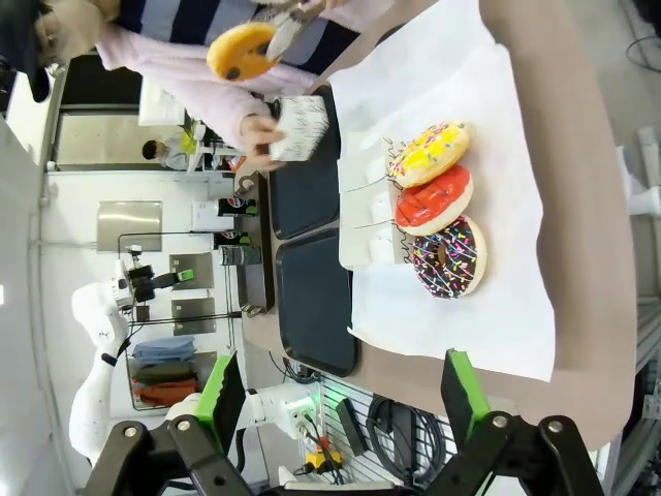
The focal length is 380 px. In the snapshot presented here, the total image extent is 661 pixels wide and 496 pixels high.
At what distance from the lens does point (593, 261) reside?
274mm

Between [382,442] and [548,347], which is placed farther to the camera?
[382,442]

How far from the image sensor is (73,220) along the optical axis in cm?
328.3

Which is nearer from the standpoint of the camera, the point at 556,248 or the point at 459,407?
the point at 459,407

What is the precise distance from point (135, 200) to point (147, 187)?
185mm

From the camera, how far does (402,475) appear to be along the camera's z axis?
661 mm

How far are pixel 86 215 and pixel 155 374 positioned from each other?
5.831 ft

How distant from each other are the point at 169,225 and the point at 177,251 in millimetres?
280

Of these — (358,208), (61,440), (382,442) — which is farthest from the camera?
(61,440)

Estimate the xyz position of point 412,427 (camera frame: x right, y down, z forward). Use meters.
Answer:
(0.165, 0.315, 0.651)

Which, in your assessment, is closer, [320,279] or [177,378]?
[320,279]

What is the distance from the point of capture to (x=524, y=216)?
31.4 centimetres

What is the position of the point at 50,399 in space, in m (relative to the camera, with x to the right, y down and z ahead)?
(-2.857, 1.449, 2.984)

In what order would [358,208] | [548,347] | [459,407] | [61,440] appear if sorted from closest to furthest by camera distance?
[459,407] < [548,347] < [358,208] < [61,440]

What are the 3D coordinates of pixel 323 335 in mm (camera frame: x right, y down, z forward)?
(-2, 137, 677)

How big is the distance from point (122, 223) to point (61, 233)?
693 millimetres

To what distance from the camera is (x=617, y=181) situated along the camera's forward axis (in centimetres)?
24.7

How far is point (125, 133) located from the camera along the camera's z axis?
3.475 m

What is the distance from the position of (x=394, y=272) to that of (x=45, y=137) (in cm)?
410.4

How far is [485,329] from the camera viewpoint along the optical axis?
1.187ft

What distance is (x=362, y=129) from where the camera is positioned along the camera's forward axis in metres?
0.523

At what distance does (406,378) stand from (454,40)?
0.442 meters

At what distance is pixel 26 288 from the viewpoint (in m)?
2.812
